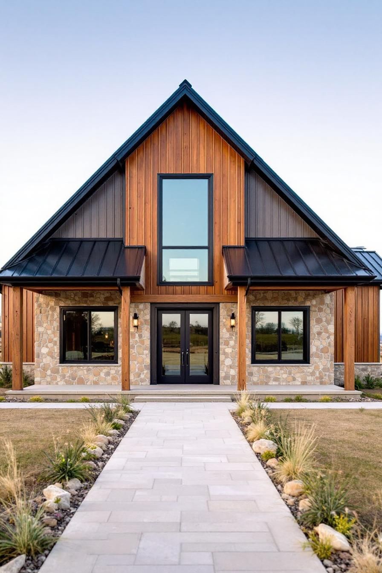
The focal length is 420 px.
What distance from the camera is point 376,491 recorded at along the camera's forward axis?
4945 mm

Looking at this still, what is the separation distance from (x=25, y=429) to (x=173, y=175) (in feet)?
28.4

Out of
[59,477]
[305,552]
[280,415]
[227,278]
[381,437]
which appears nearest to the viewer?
[305,552]

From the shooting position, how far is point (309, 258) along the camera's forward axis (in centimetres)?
1277

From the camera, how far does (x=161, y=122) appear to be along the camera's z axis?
43.7 ft

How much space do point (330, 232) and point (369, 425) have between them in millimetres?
6305

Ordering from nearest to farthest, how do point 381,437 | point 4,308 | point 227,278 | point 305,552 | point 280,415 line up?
point 305,552 → point 381,437 → point 280,415 → point 227,278 → point 4,308

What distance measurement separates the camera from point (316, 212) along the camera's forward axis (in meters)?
13.3

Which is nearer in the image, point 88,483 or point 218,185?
point 88,483

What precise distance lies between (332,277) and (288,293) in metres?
1.98

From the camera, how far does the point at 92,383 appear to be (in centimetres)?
1317

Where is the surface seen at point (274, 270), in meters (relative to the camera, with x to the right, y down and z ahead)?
(2.44, -0.45, 12.10)

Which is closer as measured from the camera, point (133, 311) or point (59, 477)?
point (59, 477)

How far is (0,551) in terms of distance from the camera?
138 inches

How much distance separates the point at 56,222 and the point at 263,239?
6644 millimetres

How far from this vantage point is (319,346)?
13.3 meters

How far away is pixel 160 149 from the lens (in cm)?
1340

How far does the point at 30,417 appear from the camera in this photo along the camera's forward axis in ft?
30.7

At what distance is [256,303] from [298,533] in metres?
9.65

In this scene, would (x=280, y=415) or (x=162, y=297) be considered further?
(x=162, y=297)

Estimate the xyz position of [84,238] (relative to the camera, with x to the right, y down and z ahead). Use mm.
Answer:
(-3480, -1569, 13578)

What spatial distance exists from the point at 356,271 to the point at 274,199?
3.59 meters

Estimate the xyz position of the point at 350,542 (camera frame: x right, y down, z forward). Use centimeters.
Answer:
(145, 232, 378)
